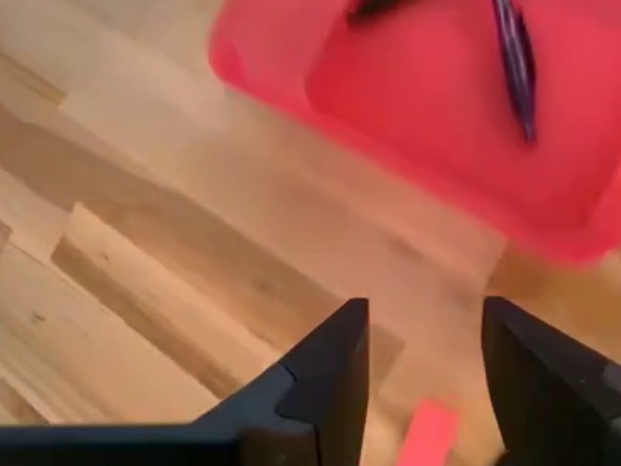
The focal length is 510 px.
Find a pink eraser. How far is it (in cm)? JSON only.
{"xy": [430, 438], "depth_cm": 24.5}
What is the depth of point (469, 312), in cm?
24.3
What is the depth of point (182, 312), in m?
0.292
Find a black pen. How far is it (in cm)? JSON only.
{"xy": [514, 35], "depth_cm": 23.4}
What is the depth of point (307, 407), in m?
0.062
